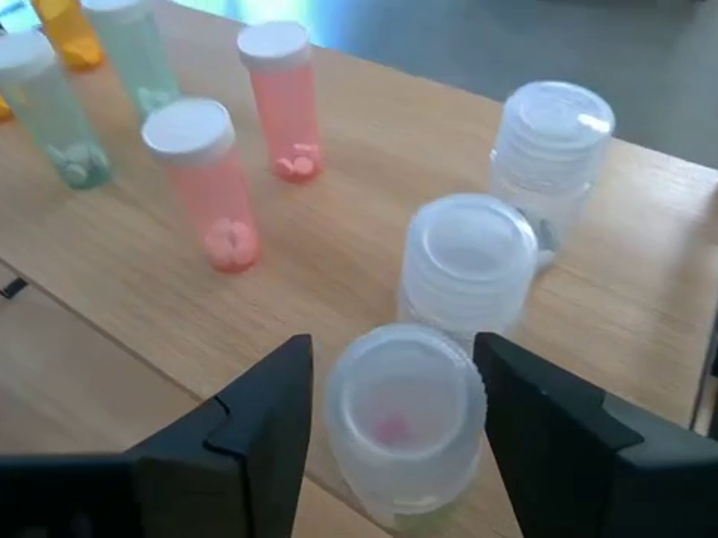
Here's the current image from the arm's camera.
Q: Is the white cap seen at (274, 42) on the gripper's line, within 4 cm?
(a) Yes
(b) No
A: b
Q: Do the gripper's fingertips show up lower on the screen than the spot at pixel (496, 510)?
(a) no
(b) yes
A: a
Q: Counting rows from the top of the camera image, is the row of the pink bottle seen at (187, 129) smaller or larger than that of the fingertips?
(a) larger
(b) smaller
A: b
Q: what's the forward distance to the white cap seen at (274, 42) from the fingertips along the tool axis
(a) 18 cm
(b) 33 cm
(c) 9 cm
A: c
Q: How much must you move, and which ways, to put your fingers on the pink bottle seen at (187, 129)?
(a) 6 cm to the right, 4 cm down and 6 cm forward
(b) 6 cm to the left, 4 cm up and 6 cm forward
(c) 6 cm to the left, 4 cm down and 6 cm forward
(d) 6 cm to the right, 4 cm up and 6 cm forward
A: b
